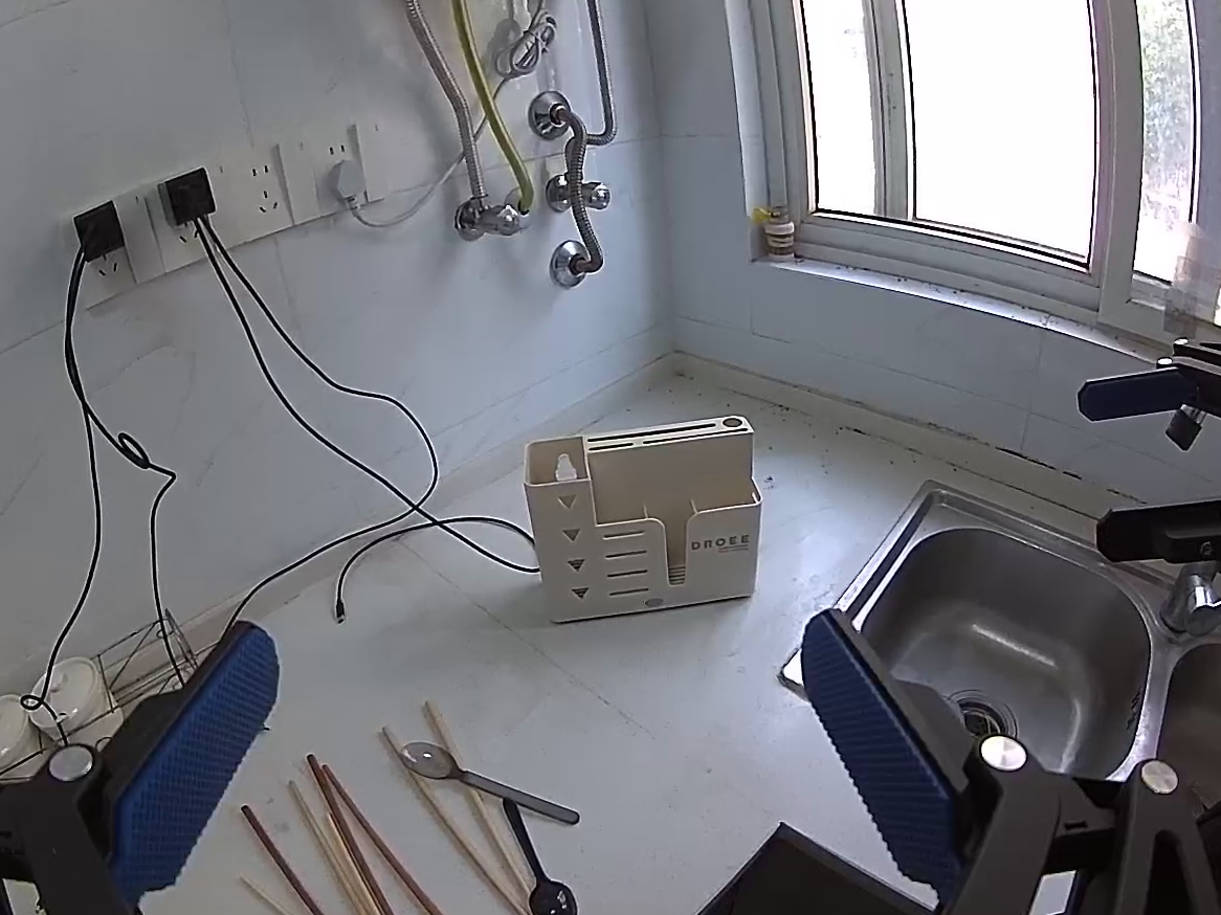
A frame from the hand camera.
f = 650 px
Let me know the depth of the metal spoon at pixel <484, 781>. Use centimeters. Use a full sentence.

The distance between the lens and the metal spoon at pixel <484, 781> is 47.9 cm.

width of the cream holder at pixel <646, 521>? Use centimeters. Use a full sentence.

The span of the cream holder at pixel <646, 521> from edge to edge is 20.8 cm.

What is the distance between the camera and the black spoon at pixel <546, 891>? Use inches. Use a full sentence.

In this image, the depth of the black spoon at pixel <546, 891> is roughly 15.1 in.

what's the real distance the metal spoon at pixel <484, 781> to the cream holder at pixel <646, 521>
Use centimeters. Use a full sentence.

In the real scene, the metal spoon at pixel <484, 781> and the cream holder at pixel <646, 521> are separated by 26.6 cm, point to point.

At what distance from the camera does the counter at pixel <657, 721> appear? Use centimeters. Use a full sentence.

From the viewpoint of this photo, the counter at pixel <657, 721> is 51.3 cm away.

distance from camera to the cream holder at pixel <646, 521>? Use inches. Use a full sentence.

The cream holder at pixel <646, 521> is at a depth of 22.3 in.

